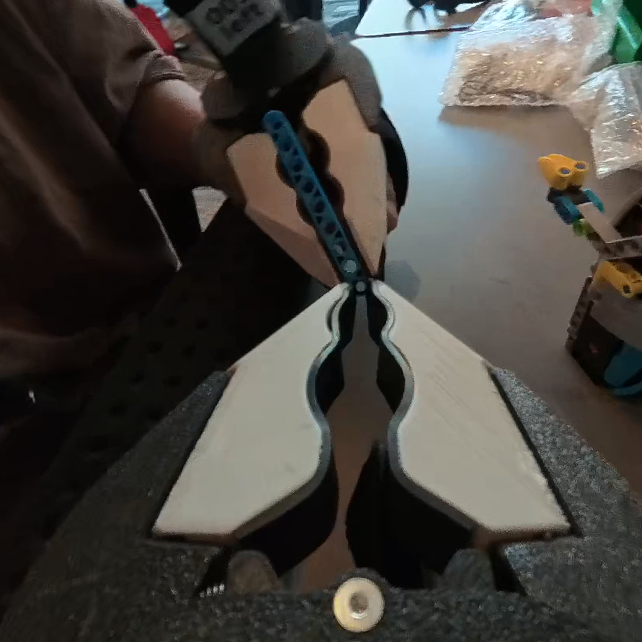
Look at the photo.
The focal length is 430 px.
The photo places the point at 593,546 at a depth of 6 cm.
Between the grey tabletop located at 488,264 and the point at 637,171, the distance is 16 cm.
From where the picture was taken, the grey tabletop located at 488,264 is about 29 cm away.
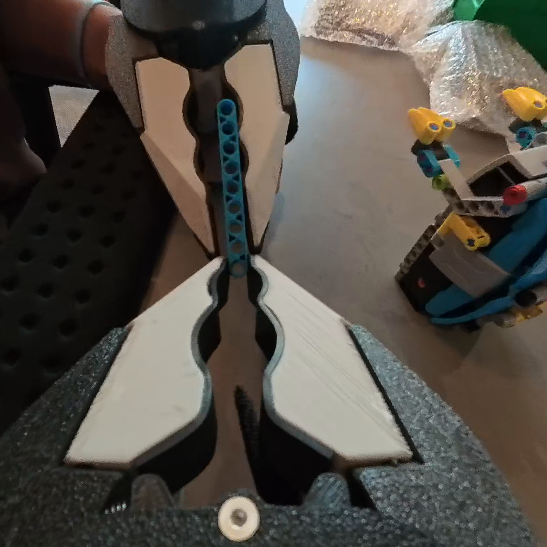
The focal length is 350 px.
The photo places the grey table located at 345,193 at a depth of 30 cm.
Between the grey table located at 345,193 and the black perforated chair located at 42,284, the distance is 23 cm.
From where the picture was taken, the black perforated chair located at 42,284 is about 20 cm away.
